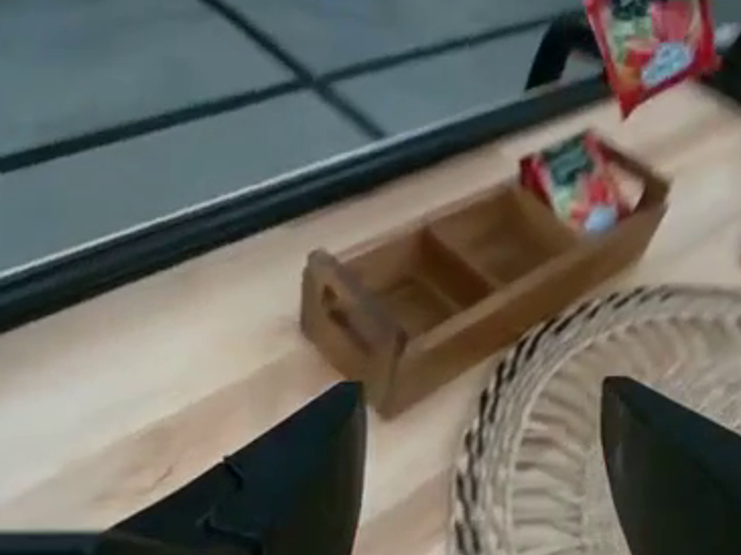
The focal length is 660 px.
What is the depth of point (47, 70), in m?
2.022
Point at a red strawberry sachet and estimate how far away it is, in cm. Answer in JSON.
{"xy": [652, 25], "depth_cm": 33.9}
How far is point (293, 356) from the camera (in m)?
0.364
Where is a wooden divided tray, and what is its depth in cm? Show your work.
Pixel: (431, 297)
Opposite edges: (454, 205), (528, 327)
Apparent span = √((528 - 454)² + (327 - 205)²) = 143 px
True span ≈ 8.6 cm
Distance from the camera = focal length · true span / apparent span = 660 · 8.6 / 143 = 39.7 cm
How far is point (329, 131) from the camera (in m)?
2.050
